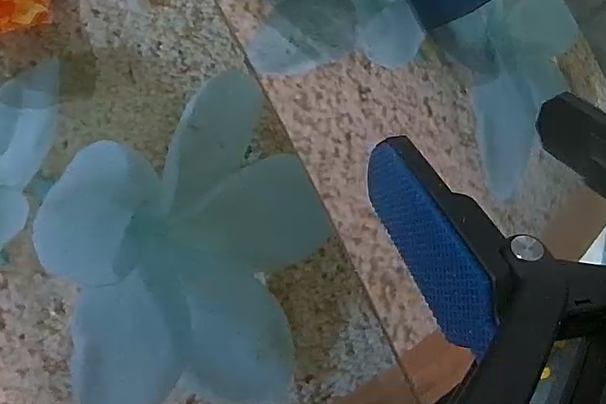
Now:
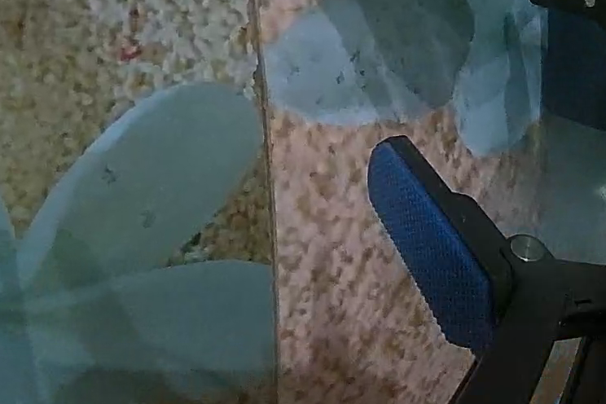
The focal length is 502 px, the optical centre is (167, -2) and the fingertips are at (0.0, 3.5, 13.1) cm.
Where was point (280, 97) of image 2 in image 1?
[261, 69]
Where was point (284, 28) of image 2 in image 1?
[251, 38]
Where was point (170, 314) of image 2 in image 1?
[253, 198]
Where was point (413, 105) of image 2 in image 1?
[335, 53]
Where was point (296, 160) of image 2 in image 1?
[283, 96]
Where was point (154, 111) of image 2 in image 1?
[205, 92]
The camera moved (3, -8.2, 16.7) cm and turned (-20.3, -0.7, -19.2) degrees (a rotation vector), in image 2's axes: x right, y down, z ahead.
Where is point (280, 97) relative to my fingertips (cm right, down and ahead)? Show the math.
In image 1: (261, 69)
Lens distortion: small
Corrected for the turn = (261, 69) rotated by (20.3, 0.7, 19.2) degrees = (269, -79)
Parallax in y = -79 - 97 = -176 px
Pixels from centre = -79 - (-2) = -77 px
Depth = (focal length * move down - pixels from centre * move ahead) / parallax = (502 * (-8.2) - (-77) * 16.7) / (-176) = (-4116.4 - (-1285.9)) / (-176) = -2830.5 / (-176) = 16.1 cm
Right of the camera: about 3.8 cm
Down from the camera: about 3.3 cm
Offset = (right, down, depth) - fingertips = (3.8, 3.3, 16.1) - (0.0, 3.5, 13.1) = (3.8, -0.2, 3.0) cm
Is that point where the fingertips would close? no
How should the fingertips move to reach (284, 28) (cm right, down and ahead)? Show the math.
In image 1: (251, 38)
Lens distortion: small
Corrected for the turn = (251, 38) rotated by (20.3, 0.7, 19.2) degrees = (271, -112)
Parallax in y = -112 - 28 = -140 px
Pixels from centre = -112 - (-2) = -110 px
Depth = (focal length * move down - pixels from centre * move ahead) / parallax = (502 * (-8.2) - (-110) * 16.7) / (-140) = (-4116.4 - (-1837)) / (-140) = -2279.4 / (-140) = 16.3 cm
Right of the camera = (x - centre x) * depth / focal length = (284 - 167) * 16.3 / 502 = 3.8 cm
Down from the camera = (y - centre y) * depth / focal length = (28 - (-2)) * 16.3 / 502 = 1.0 cm
Offset = (right, down, depth) - fingertips = (3.8, 1.0, 16.3) - (0.0, 3.5, 13.1) = (3.8, -2.5, 3.2) cm
Is that point where the fingertips would close? no
